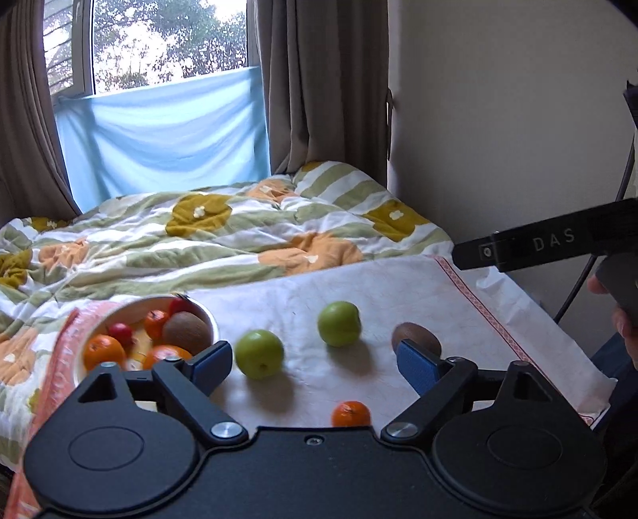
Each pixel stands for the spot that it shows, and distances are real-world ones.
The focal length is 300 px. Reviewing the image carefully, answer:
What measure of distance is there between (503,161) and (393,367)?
0.841 meters

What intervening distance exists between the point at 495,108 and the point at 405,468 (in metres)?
1.063

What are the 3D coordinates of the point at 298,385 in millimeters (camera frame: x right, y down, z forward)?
(-17, 117, 306)

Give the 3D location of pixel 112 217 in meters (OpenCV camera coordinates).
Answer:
(-0.874, -0.259, 1.057)

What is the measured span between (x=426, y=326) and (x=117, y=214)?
49.82 inches

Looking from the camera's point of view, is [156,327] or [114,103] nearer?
[156,327]

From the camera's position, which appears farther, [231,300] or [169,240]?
[169,240]

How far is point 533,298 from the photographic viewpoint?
0.749 meters

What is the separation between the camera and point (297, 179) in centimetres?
129.6

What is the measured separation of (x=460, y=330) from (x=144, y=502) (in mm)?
401

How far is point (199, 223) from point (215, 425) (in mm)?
982

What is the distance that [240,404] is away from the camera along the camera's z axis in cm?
28.4

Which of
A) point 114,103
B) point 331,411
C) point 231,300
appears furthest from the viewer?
point 114,103

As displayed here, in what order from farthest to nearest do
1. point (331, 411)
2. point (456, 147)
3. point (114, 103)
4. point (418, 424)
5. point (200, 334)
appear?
point (114, 103) → point (456, 147) → point (200, 334) → point (331, 411) → point (418, 424)

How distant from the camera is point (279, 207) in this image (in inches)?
40.99

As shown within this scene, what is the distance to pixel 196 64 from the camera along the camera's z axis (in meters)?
1.129

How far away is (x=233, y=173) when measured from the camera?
1.492 meters

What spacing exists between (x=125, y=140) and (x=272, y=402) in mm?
1550

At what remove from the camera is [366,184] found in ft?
3.724

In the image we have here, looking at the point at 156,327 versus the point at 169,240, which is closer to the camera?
the point at 156,327

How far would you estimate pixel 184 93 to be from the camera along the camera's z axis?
1176mm

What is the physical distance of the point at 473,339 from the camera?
0.348m

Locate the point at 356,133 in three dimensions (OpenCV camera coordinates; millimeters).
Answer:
(213, -717, 1360)
